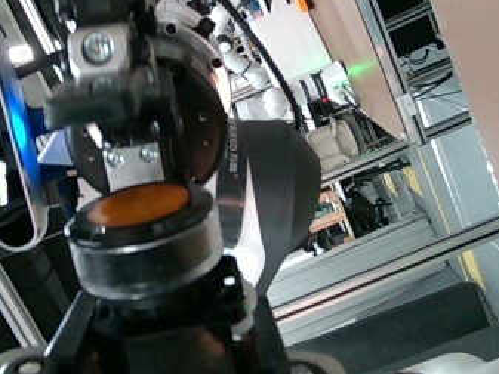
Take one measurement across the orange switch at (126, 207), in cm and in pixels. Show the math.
True span ≈ 2.5 cm
Opposite edges: (89, 217), (189, 192)
Span in the image = √((189 − 89)² + (217 − 192)²) = 103 px
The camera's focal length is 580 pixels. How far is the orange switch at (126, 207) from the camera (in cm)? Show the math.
Distance from the camera = focal length × true span ÷ span in the image = 580 × 2.5 ÷ 103 = 14.1 cm
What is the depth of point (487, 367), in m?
0.653
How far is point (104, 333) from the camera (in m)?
0.132
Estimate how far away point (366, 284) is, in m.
1.392
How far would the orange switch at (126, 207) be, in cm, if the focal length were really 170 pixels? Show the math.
Distance from the camera = focal length × true span ÷ span in the image = 170 × 2.5 ÷ 103 = 4.1 cm
